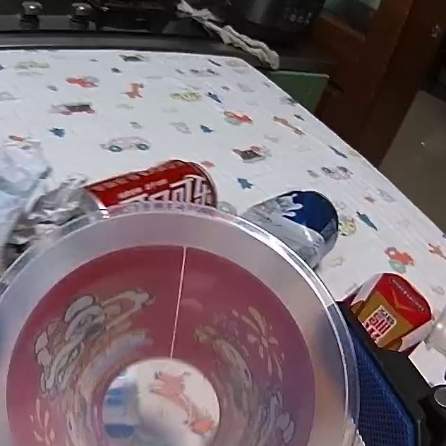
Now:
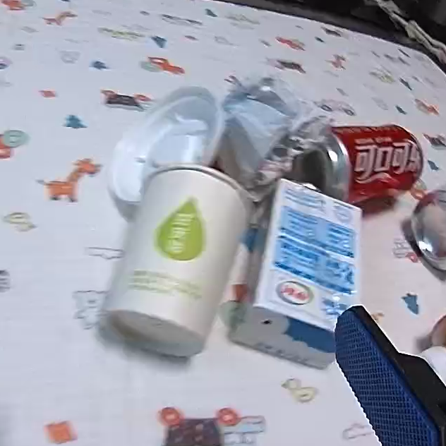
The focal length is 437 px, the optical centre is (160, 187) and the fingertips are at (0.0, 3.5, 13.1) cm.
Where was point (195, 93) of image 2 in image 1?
out of view
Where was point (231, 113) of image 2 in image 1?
out of view
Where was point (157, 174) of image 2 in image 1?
out of view
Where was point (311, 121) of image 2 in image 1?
[55, 190]
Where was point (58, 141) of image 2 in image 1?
out of view
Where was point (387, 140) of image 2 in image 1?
[161, 184]
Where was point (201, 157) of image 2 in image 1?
out of view
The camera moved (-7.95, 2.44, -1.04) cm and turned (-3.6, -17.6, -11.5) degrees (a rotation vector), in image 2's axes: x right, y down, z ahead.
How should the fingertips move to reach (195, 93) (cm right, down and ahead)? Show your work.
Match in image 1: out of view, so can't triangulate
Depth: about 30.3 cm
Right of the camera: about 2.4 cm
Down from the camera: about -6.7 cm
Offset = (right, down, depth) - fingertips = (2.4, -6.7, 30.3) - (0.0, 3.5, 13.1) = (2.4, -10.2, 17.2) cm
Between the fingers? no
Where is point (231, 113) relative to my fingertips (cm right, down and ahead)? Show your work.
Match in image 1: out of view, so can't triangulate
Depth: about 26.3 cm
Right of the camera = (x - centre x) * depth / focal length = (231 - 160) * 26.3 / 437 = 4.3 cm
Down from the camera = (y - centre y) * depth / focal length = (113 - 187) * 26.3 / 437 = -4.5 cm
Offset = (right, down, depth) - fingertips = (4.3, -4.5, 26.3) - (0.0, 3.5, 13.1) = (4.3, -8.0, 13.2) cm
Between the fingers? no
